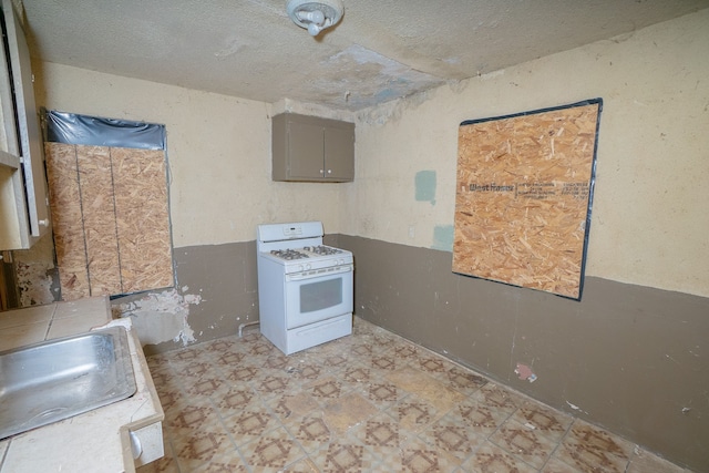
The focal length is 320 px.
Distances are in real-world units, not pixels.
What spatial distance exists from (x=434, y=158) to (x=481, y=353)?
5.67 feet

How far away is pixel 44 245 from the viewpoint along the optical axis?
2.37 meters

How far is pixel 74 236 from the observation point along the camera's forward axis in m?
2.48

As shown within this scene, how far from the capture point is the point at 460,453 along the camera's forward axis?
1874mm

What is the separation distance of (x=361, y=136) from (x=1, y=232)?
304 cm

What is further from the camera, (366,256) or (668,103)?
(366,256)

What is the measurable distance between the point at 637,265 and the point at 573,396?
982mm

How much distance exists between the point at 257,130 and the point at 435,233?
2.08 m

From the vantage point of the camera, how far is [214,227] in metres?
3.15

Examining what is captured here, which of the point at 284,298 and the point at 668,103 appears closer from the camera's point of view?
the point at 668,103

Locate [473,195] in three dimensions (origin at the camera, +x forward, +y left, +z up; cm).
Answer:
(258, -96, 33)

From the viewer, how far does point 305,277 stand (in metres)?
3.00

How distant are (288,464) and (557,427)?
172 centimetres

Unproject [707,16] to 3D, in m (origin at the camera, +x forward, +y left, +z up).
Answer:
(1.59, -1.75, 1.10)

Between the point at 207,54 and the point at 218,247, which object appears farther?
the point at 218,247

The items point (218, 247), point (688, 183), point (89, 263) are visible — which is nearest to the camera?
point (688, 183)

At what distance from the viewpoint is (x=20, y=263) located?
231cm

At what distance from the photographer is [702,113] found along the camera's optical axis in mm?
1624

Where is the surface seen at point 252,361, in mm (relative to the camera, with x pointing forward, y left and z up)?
(2887, 927, -1133)

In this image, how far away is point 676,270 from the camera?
5.74 ft

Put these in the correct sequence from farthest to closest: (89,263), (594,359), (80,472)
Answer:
(89,263), (594,359), (80,472)

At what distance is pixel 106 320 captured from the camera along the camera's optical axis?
1767mm

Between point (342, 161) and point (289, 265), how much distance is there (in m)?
1.40
